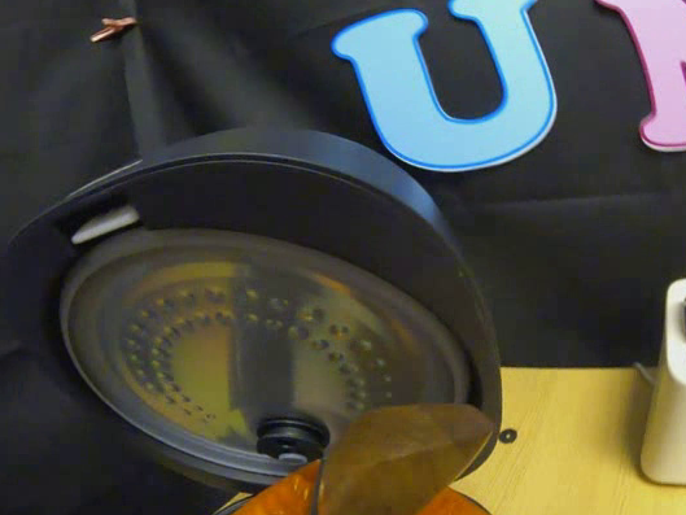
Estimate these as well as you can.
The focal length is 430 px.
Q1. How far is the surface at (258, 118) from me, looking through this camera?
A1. From the viewpoint of this photo, the surface at (258, 118) is 64.0 centimeters away.

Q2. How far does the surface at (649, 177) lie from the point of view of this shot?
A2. The z-distance from the camera to the surface at (649, 177) is 46.0 centimeters.

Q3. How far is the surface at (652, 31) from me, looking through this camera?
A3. The camera sees the surface at (652, 31) at a depth of 37.2 centimeters.

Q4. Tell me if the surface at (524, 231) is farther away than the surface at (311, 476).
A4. Yes.

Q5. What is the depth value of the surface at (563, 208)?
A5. The camera is separated from the surface at (563, 208) by 54.3 centimeters.

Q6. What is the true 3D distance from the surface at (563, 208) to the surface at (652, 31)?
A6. The distance from the surface at (563, 208) to the surface at (652, 31) is 34.8 centimeters.

